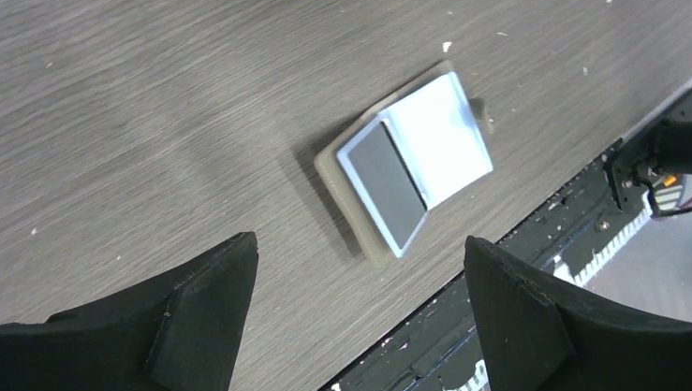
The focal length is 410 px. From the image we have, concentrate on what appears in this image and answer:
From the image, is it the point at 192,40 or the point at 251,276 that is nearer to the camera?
the point at 251,276

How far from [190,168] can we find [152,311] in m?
0.204

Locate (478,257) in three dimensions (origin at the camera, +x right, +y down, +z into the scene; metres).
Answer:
(0.042, 0.020, 0.127)

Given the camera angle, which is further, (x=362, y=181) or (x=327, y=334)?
(x=327, y=334)

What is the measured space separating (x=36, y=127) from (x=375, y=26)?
0.749 feet

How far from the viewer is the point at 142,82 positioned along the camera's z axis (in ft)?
0.820

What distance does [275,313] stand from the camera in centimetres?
31.0

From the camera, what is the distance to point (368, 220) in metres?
0.295

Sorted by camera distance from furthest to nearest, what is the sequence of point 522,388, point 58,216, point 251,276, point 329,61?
point 329,61, point 58,216, point 251,276, point 522,388

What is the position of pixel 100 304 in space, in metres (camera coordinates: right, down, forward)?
(-0.049, 0.022, 0.084)

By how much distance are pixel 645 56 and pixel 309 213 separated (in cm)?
44.5

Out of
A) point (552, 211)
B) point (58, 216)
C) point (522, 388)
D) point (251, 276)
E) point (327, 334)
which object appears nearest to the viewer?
point (522, 388)

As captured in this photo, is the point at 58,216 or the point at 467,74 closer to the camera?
the point at 58,216

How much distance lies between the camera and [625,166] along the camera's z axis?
0.453 m

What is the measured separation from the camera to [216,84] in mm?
267

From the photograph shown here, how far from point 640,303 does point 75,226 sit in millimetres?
638

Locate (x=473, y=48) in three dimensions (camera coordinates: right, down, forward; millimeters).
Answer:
(112, -130, 348)

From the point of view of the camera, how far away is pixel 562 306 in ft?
0.250

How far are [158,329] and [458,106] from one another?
11.49 inches

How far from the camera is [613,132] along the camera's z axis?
17.70 inches

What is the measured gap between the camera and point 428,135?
326 mm

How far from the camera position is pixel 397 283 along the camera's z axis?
1.160 ft

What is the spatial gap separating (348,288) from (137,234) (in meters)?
0.161
